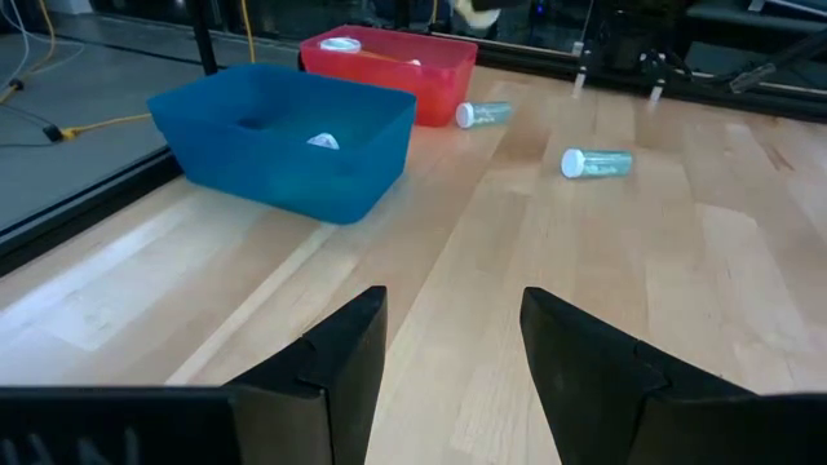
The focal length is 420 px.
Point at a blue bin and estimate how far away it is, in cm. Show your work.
Location: (222, 149)
Edges: (152, 112), (404, 164)
Span in the image = √((404 - 152)² + (164 - 112)²) = 257 px
True span ≈ 19.8 cm
Depth = focal length × true span / span in the image = 420 × 19.8 / 257 = 32.4 cm
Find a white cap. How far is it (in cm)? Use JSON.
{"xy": [573, 163], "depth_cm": 39.1}
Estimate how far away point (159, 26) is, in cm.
401.9
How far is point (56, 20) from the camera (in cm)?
393.6
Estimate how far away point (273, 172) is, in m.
0.31
